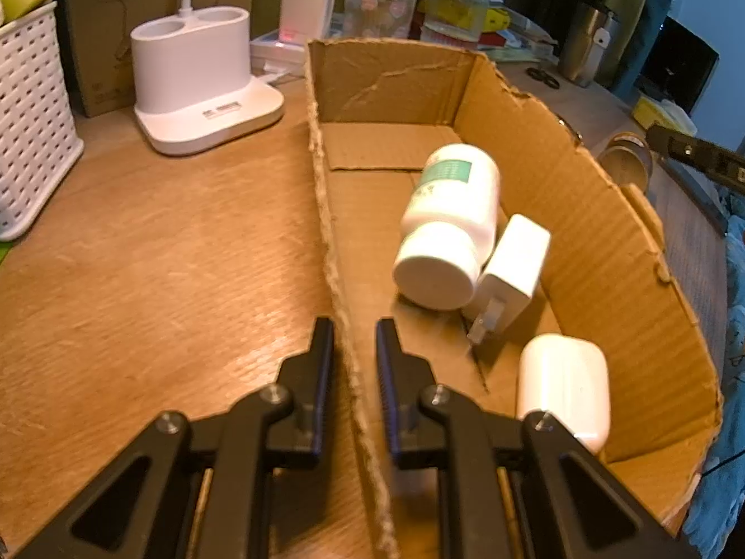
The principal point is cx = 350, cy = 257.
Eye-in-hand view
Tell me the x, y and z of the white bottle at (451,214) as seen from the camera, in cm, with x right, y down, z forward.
(4.0, -1.2, 13.3)
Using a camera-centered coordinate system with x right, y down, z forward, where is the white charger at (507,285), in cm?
(5.9, 1.5, 11.9)
